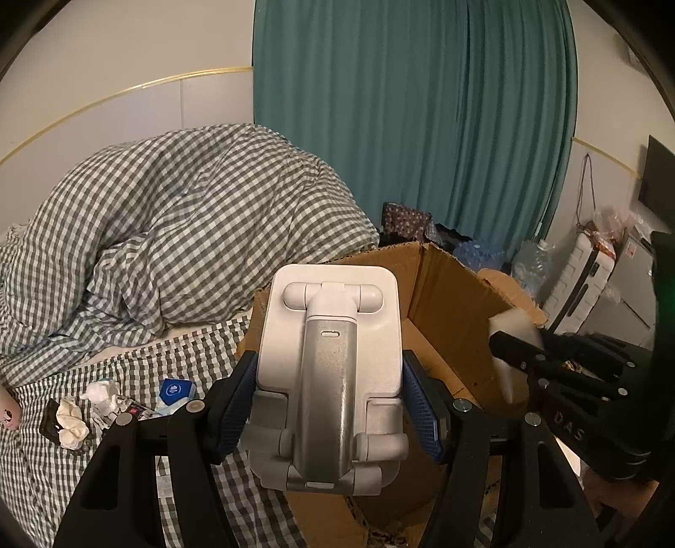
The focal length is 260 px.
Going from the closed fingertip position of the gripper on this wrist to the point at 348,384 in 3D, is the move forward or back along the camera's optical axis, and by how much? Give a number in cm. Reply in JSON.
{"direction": "back", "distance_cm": 3.7}

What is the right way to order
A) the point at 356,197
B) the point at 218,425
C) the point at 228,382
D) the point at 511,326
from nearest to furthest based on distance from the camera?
the point at 218,425, the point at 228,382, the point at 511,326, the point at 356,197

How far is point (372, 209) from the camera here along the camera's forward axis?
1810mm

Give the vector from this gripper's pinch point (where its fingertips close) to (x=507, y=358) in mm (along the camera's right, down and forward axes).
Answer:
(115, 10, 3)

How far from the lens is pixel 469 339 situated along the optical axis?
301 millimetres

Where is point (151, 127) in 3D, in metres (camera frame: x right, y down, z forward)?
(-0.768, -0.701, 0.774)

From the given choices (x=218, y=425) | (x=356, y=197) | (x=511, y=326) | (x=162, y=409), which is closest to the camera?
(x=218, y=425)

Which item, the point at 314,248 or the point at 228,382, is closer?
the point at 228,382

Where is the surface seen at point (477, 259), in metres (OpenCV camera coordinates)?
(0.932, -0.184, 1.418)

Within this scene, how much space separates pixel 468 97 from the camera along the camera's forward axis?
1.378 meters

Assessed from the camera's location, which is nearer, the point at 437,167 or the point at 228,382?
the point at 228,382

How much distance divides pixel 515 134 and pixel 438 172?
742 millimetres

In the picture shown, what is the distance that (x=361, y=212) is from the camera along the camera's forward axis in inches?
24.90

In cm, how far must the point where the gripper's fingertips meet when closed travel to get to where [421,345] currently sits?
29.5

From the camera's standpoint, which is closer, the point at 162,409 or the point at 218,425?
the point at 218,425

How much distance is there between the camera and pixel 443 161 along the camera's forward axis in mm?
1750

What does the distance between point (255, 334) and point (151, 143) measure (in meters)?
0.371

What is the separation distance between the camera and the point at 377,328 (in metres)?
0.113

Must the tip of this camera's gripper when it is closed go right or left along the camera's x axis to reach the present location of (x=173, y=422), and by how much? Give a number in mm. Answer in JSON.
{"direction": "left", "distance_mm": 48}

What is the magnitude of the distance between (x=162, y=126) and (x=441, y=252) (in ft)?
3.923

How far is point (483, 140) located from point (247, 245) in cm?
204.3

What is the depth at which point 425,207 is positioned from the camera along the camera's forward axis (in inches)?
77.85

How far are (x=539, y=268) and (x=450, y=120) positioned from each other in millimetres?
1272

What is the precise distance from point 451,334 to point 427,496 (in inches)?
8.75

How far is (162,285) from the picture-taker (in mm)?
336

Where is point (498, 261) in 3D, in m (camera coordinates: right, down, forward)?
(1.174, -0.184, 1.506)

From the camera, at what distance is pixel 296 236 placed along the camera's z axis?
0.447m
